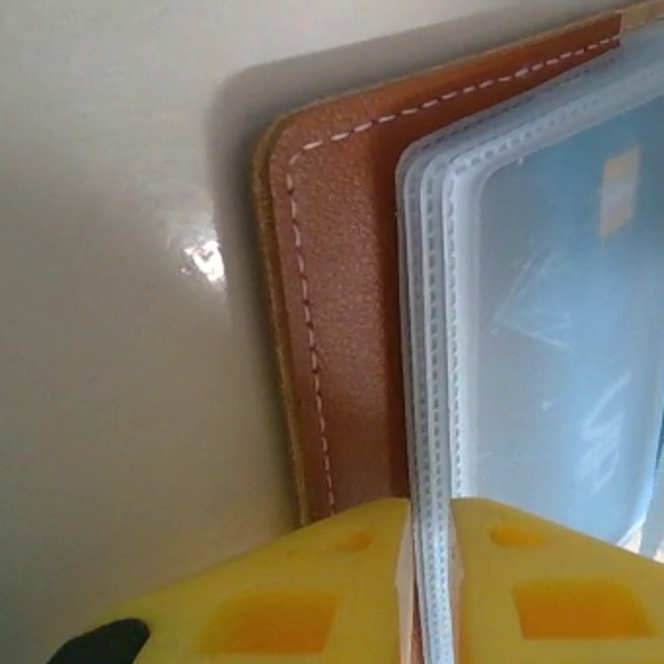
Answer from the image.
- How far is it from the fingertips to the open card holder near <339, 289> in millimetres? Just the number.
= 35
